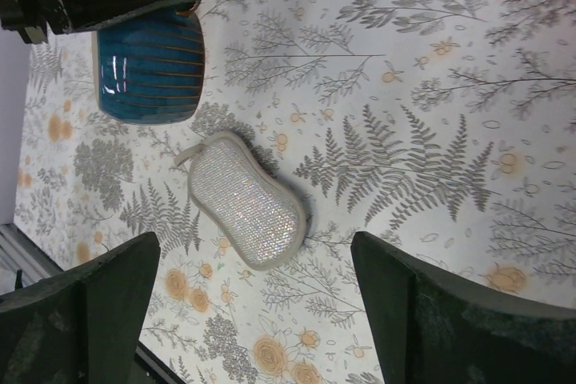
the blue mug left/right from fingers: 6.1 centimeters to the left
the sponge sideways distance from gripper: 0.9 centimeters to the left
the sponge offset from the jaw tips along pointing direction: 12.8 centimeters
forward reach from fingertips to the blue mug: 10.3 centimeters
